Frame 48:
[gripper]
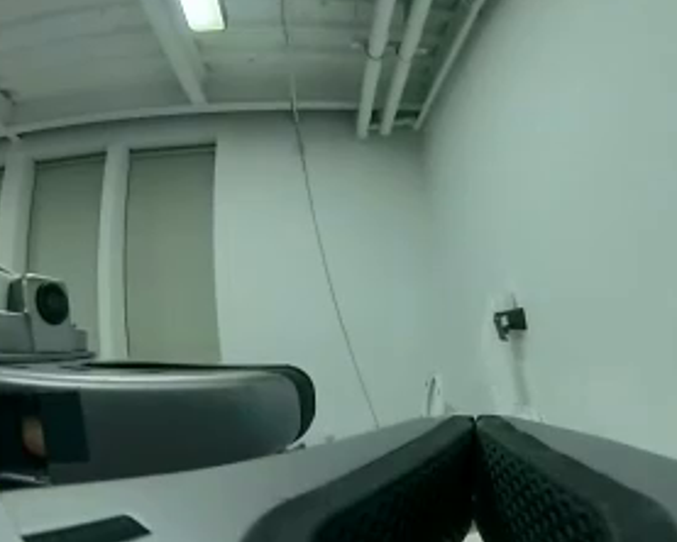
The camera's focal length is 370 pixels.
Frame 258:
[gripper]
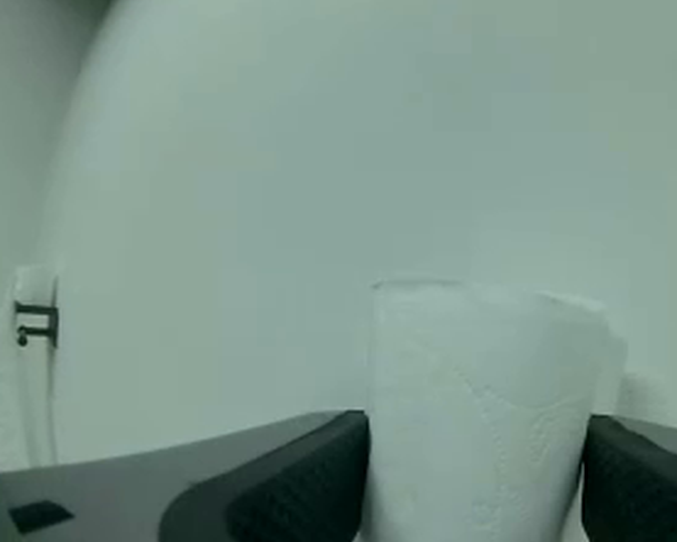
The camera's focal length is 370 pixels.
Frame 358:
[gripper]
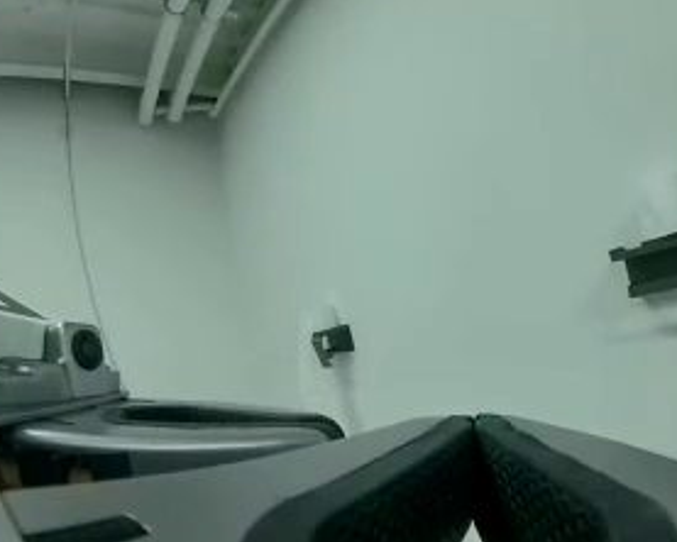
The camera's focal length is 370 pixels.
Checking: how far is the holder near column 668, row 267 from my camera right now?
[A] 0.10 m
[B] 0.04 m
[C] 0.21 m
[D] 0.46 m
D
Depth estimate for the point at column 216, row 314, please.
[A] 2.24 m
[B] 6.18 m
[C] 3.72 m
A
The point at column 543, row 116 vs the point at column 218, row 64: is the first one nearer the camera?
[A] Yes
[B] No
A
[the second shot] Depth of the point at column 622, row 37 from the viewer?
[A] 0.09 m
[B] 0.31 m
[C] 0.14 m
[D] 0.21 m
C
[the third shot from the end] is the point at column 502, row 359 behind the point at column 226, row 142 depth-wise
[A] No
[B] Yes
A
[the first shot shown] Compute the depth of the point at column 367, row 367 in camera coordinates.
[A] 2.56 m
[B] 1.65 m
A
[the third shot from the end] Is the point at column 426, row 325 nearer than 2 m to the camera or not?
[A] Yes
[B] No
B
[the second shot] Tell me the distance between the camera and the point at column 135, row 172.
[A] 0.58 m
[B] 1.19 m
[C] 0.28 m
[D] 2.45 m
A
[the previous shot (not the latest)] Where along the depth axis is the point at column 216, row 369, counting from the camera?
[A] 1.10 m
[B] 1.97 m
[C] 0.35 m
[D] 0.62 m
C
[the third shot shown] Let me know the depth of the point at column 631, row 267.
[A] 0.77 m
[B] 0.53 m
B
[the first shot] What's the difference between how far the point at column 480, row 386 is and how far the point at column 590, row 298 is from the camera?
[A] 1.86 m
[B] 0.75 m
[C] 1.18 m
C
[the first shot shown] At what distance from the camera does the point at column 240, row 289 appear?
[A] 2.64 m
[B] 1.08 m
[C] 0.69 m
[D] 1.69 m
A
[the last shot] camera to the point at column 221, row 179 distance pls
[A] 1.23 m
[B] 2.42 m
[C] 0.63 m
B
